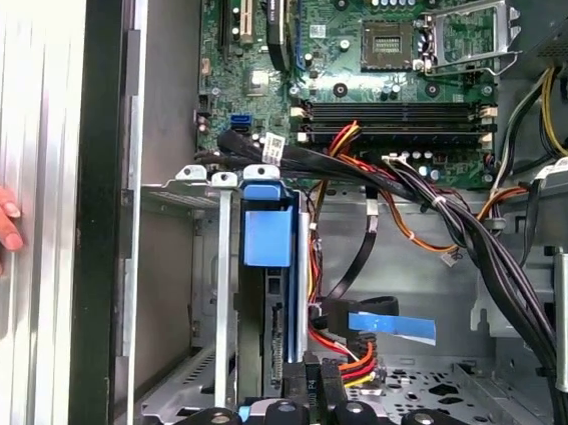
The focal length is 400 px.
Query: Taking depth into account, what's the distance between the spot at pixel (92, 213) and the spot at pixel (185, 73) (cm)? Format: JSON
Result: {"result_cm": 17.1}
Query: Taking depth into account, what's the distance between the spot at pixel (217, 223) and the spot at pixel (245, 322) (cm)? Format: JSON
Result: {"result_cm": 16.5}
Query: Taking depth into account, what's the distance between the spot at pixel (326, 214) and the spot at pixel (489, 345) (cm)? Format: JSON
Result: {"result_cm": 17.4}
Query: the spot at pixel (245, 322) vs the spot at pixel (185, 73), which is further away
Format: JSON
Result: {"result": "spot at pixel (185, 73)"}
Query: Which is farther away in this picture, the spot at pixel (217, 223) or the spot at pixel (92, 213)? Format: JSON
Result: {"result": "spot at pixel (217, 223)"}
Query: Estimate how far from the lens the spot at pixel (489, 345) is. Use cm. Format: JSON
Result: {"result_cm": 32.3}
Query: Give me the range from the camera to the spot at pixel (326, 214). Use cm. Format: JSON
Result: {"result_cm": 34.1}
